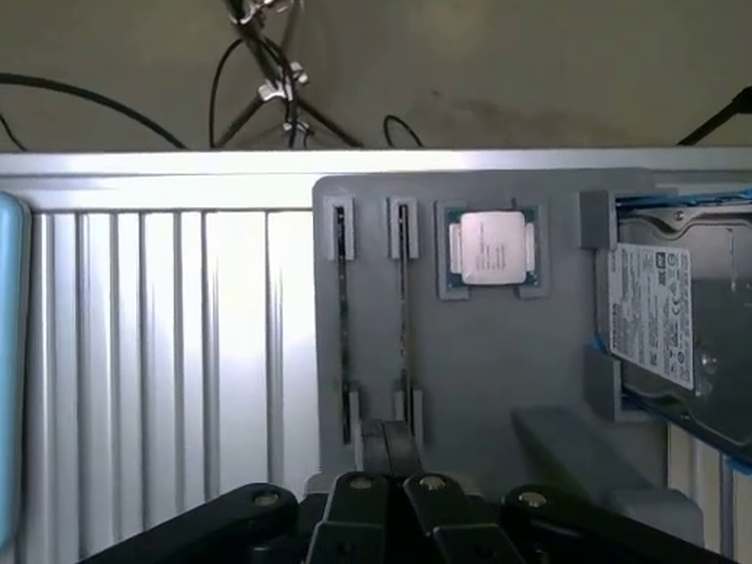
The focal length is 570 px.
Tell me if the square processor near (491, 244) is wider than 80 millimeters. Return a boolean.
false

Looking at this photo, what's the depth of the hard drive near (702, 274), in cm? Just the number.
23.8

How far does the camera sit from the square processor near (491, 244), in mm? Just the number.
330

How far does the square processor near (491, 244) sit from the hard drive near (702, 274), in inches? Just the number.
4.4

